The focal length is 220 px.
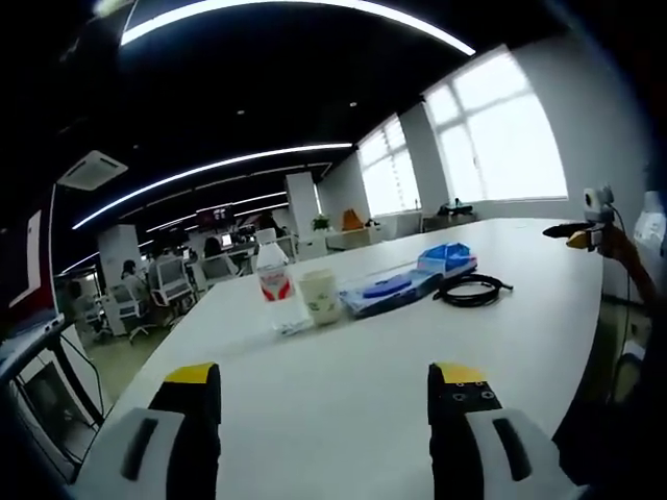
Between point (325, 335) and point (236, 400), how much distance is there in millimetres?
175

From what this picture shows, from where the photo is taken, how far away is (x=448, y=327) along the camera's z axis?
27.3cm

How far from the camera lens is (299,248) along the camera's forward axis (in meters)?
2.932

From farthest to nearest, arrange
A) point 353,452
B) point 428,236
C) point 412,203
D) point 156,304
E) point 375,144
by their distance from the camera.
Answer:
1. point 375,144
2. point 412,203
3. point 156,304
4. point 428,236
5. point 353,452

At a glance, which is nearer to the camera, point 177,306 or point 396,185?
point 177,306

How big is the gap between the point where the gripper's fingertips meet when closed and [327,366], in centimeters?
15.5

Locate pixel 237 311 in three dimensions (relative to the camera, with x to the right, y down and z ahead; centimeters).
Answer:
(-24.6, 12.8, 53.9)

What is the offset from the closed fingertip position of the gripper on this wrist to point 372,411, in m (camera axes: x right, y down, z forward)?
(0.042, 0.086, 0.043)

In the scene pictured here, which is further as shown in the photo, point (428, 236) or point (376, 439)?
point (428, 236)

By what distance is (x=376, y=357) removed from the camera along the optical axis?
0.833 ft

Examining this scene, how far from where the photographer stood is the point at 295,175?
511.1 cm

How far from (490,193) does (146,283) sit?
15.630 ft

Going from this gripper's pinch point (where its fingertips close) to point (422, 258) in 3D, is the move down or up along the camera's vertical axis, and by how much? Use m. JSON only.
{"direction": "up", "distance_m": 0.062}

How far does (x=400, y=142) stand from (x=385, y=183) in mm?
953

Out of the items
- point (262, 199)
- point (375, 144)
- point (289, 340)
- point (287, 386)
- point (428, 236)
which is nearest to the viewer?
point (287, 386)

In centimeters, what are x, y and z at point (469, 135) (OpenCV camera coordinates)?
(175.3, -160.7, 201.3)

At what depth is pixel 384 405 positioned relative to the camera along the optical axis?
17.2 centimetres

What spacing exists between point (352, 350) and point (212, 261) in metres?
2.783

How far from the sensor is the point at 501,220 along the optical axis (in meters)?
1.297

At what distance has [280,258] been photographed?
1.141ft

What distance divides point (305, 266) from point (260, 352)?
2.381ft

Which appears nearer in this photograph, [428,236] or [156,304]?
[428,236]

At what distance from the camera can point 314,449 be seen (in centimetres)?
13.4

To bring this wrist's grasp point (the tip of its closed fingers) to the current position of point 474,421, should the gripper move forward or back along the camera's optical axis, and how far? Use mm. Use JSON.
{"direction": "back", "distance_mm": 75}

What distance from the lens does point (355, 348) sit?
286mm

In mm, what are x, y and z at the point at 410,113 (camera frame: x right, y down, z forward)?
(1266, -2383, 2724)

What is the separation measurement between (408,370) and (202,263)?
2.915 metres
